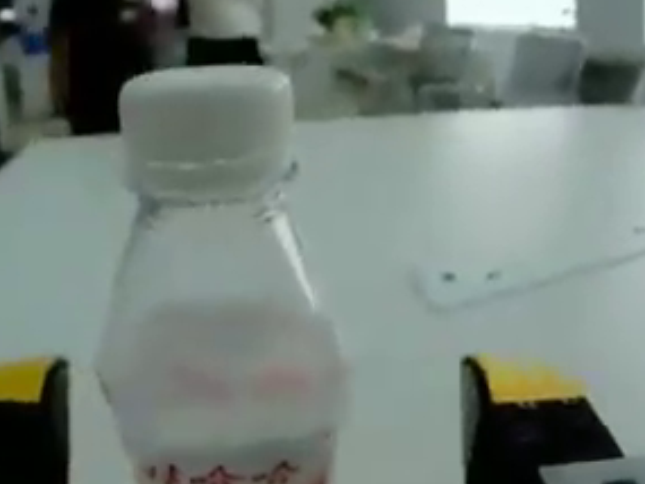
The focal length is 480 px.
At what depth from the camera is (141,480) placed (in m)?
0.10

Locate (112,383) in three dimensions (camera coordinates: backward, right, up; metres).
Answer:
(-0.086, -0.040, -0.030)

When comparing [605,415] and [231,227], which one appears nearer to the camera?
[231,227]

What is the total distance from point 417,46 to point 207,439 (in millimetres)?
3056

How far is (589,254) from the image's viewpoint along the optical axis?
0.38 metres

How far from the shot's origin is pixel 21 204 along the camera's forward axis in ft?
1.57

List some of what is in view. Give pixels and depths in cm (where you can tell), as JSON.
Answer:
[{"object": "white table", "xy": [605, 195], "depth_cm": 49.8}, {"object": "flat white strip", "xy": [537, 270], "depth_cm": 35.9}, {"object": "clear water bottle", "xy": [216, 399]}]

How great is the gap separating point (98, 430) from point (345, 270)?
0.712 feet

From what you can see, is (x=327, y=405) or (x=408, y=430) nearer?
(x=327, y=405)

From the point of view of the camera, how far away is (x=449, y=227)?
0.44m

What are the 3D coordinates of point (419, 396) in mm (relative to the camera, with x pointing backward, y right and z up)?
(-245, 53, -83)

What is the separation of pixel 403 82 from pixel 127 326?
3.06m

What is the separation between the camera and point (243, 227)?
0.08 m

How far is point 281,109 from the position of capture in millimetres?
81

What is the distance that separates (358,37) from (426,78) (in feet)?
2.00

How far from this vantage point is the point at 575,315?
0.30 m

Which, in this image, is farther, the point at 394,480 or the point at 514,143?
the point at 514,143

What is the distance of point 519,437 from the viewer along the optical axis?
7.8 centimetres
